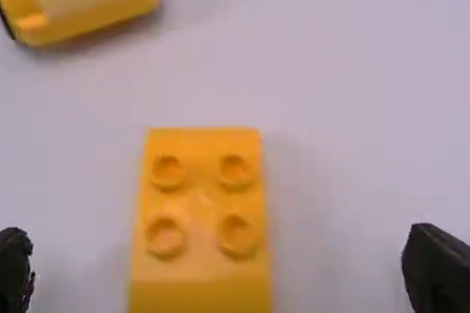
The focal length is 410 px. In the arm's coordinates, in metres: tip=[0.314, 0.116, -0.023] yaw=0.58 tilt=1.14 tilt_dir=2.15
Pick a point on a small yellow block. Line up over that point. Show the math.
Small yellow block: at (200, 210)
Going straight down, the gripper lands at: (219, 249)
Gap right in the image ≈ -0.004 m
Gap up in the image ≈ 0.007 m
Image right, in the arm's axes = (cos(yaw), sin(yaw)) = (cos(0.58), sin(0.58)) = (0.836, 0.548)
Image up, in the arm's axes = (-sin(yaw), cos(yaw)) = (-0.548, 0.836)
Move = gap right × image right + gap up × image up = -0.004 × (0.836, 0.548) + 0.007 × (-0.548, 0.836) = (-0.007, 0.004) m
New position = tip + move = (0.314, 0.116) + (-0.007, 0.004) = (0.307, 0.120) m
Length of the move = √((-0.007)² + 0.004²) = 0.008 m
Lined up already (within 0.02 m)? 0.008 < 0.02, so yes
